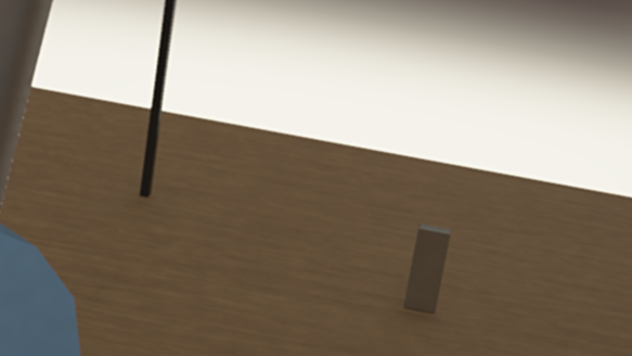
Let me know the depth of point column 55, row 345. [m] Tell me briefly.
Answer:
0.333 m or so.
Depth estimate for point column 59, row 340, please. [m] Tell me briefly.
Answer:
0.333 m.
What depth would a depth sensor at the camera report for point column 46, row 345 in m? Tell me briefly.
Answer:
Somewhere near 0.330 m.
